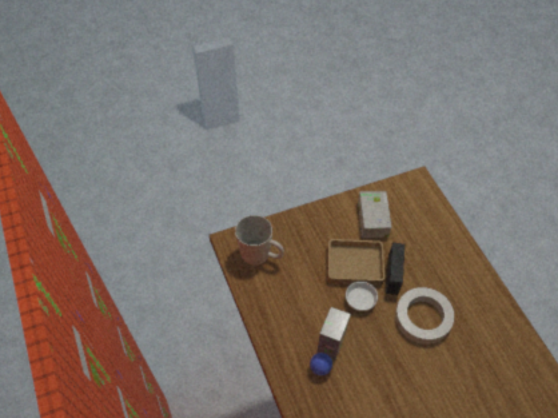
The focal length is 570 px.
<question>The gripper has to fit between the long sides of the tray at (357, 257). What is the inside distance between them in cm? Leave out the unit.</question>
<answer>9.0</answer>
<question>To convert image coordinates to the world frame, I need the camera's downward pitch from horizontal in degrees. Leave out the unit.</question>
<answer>54</answer>
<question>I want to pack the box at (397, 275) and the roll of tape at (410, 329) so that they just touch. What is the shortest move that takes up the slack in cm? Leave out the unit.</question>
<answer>1.2</answer>
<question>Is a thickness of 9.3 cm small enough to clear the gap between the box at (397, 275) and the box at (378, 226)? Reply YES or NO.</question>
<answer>NO.</answer>
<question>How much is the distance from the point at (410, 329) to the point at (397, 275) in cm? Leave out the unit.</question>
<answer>11.1</answer>
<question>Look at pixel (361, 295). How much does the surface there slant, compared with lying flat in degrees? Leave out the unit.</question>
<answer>2</answer>
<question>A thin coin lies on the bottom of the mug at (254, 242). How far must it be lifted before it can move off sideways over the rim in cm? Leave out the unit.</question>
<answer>8.2</answer>
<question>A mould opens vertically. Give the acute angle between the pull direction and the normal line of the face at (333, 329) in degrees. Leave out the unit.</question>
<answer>1</answer>
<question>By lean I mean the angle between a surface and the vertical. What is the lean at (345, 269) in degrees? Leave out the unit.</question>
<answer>90</answer>
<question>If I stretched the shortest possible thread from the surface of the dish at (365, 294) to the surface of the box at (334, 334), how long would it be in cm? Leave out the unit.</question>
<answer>5.3</answer>
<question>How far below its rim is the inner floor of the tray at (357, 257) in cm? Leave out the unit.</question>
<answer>1.9</answer>
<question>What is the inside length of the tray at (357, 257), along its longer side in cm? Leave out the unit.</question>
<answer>11.0</answer>
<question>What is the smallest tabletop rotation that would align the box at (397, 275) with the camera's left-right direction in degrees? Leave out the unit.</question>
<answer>81</answer>
